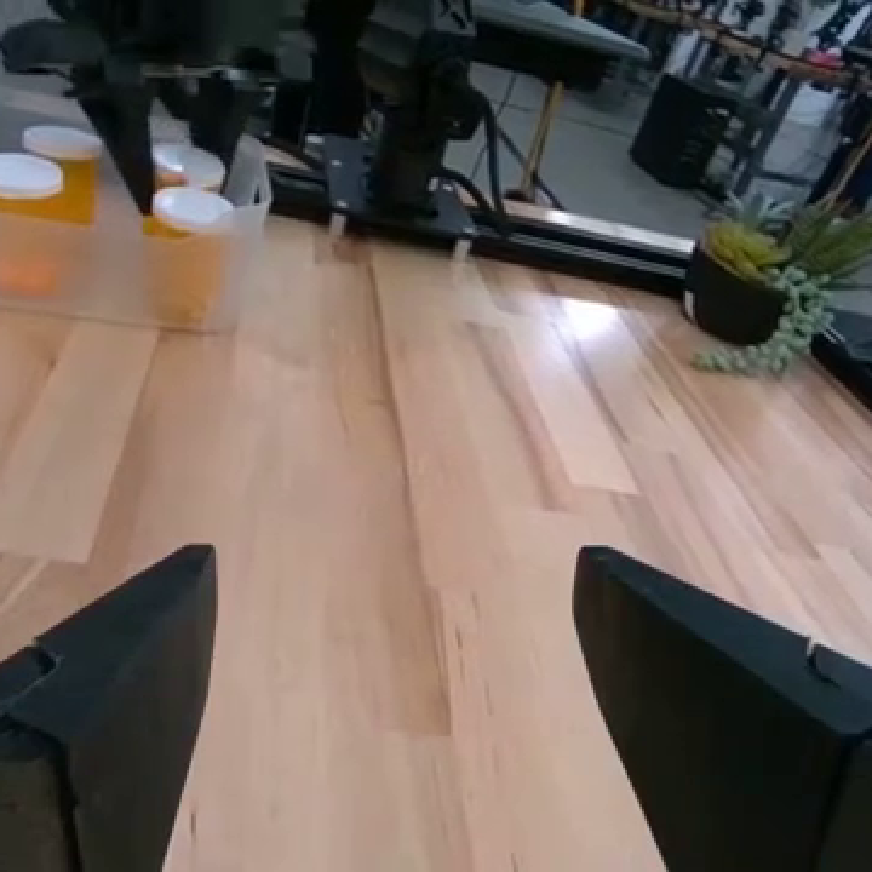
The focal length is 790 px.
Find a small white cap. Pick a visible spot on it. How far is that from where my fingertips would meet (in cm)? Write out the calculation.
Where the fingertips would meet: at (409, 577), depth ≈ 10.9 cm
Small white cap: at (187, 209), depth ≈ 42.9 cm
Forward = object depth - fingertip depth = 42.9 - 10.9 = 32.0 cm
Right of the fingertips ≈ -9.0 cm
Down from the fingertips ≈ -14.6 cm
Total distance = sqrt(forward^2 + right^2 + down^2) = sqrt(32.0^2 + (-9.0)^2 + (-14.6)^2) = 36.3 cm
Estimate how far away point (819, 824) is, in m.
0.062
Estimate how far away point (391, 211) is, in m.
0.641
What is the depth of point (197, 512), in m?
0.344
